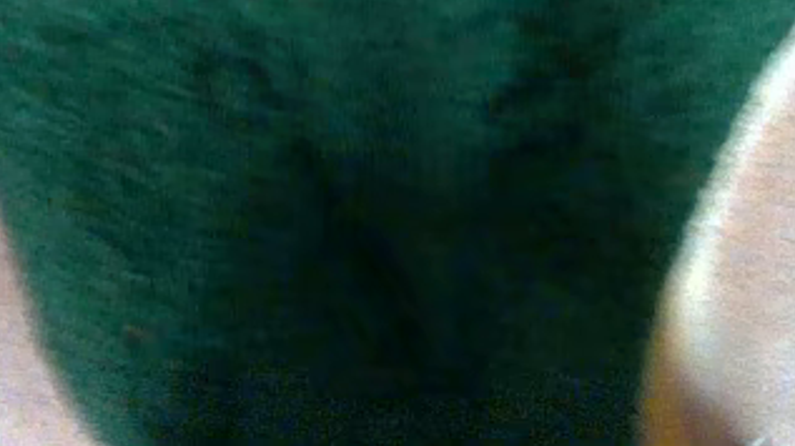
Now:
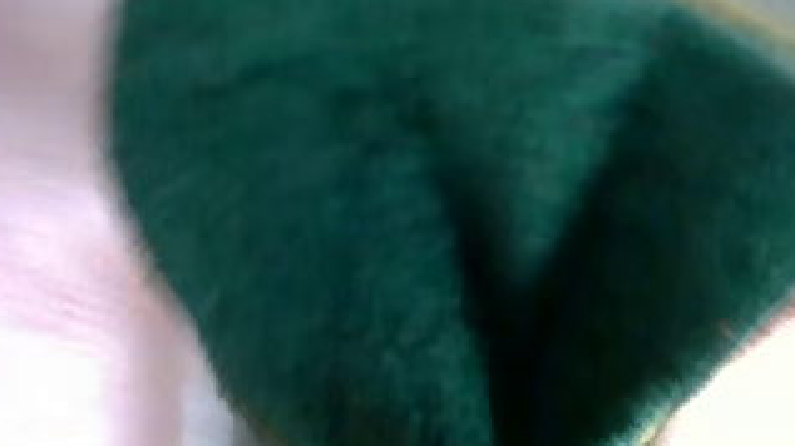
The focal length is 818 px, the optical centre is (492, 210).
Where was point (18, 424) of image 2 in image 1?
out of view
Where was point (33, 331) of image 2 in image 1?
out of view
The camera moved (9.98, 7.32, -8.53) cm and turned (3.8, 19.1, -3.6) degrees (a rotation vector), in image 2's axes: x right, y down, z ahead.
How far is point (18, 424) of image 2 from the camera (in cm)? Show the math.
Same point in image 1: out of view, so can't triangulate
Depth ≈ 19.3 cm
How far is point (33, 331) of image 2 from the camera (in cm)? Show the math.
Same point in image 1: out of view, so can't triangulate
Depth ≈ 19.1 cm
